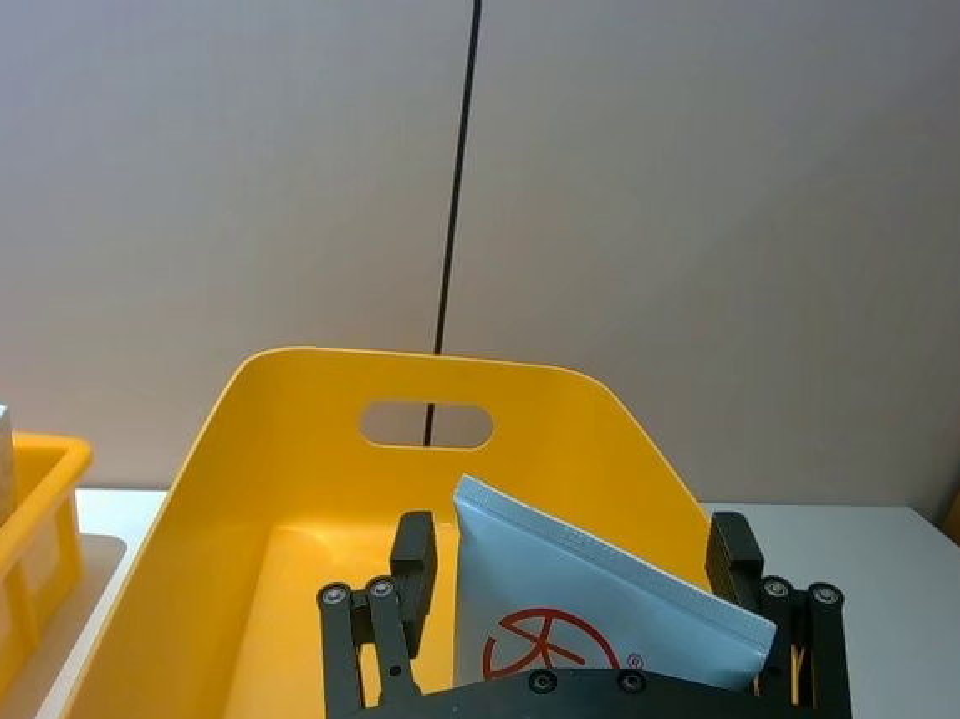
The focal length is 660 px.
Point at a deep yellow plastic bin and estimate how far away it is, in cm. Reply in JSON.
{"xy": [37, 542], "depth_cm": 28.8}
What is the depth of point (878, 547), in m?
0.499
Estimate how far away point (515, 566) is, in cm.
14.5
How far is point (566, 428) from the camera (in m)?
0.405
